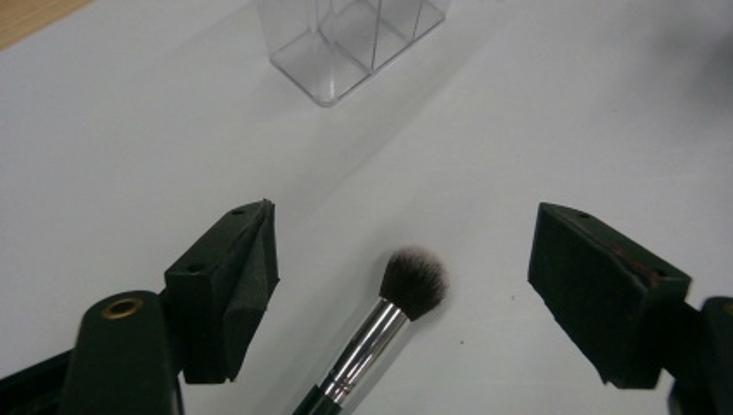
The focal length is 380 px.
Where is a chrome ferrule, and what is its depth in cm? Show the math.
Pixel: (377, 332)
Opposite edges: (350, 343), (373, 360)
Size in the image = √((373 − 350)² + (360 − 343)²) = 29 px
True size ≈ 1.4 cm
Distance from the camera = focal length × true size ÷ size in the image = 380 × 1.4 ÷ 29 = 18.3 cm
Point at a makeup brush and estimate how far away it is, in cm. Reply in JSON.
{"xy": [414, 289], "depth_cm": 18.1}
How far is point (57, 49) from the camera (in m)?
0.244
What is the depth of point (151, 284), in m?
0.193
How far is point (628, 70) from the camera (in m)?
0.281
